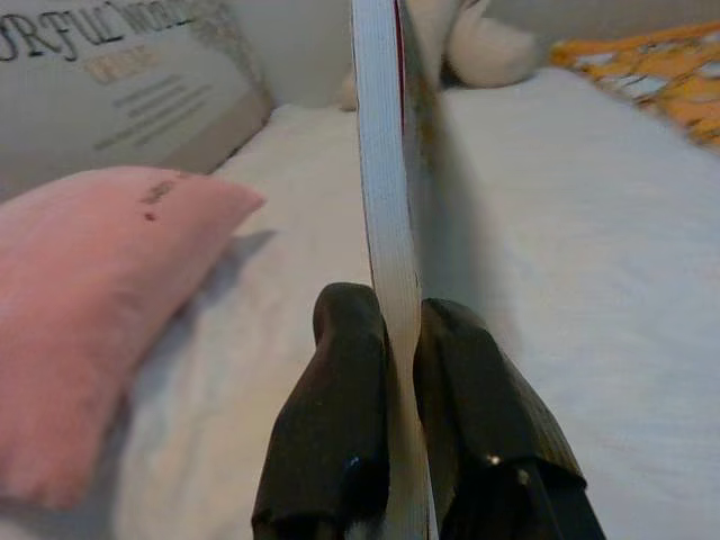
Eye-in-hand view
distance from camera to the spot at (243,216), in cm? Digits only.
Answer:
54.0
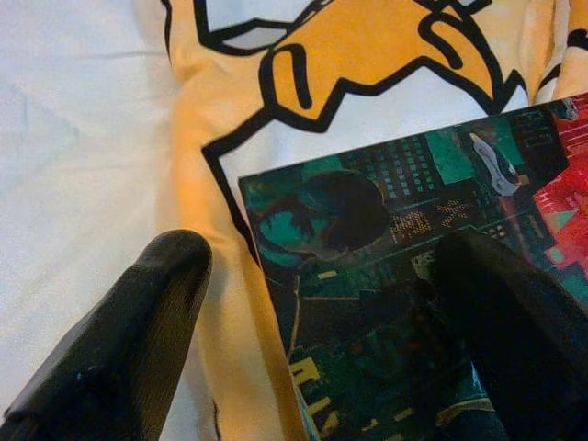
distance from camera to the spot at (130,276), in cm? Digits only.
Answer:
7.3
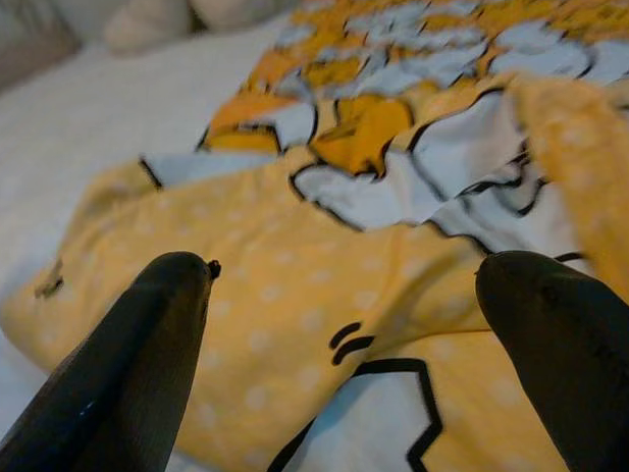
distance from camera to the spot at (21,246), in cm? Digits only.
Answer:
42.4
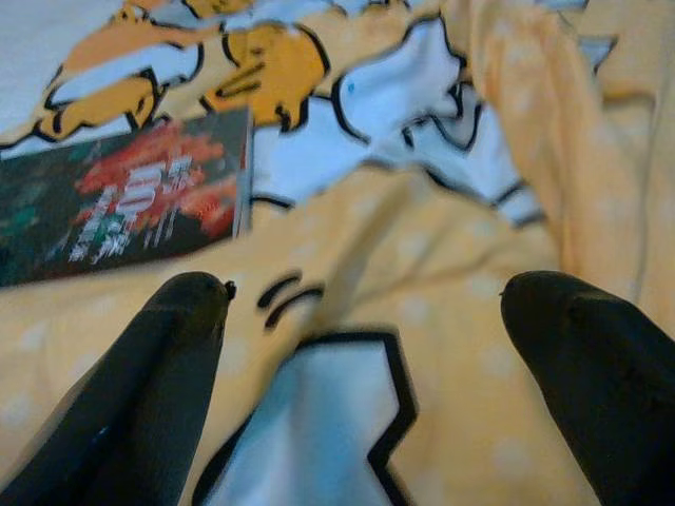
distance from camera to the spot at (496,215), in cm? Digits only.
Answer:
16.8
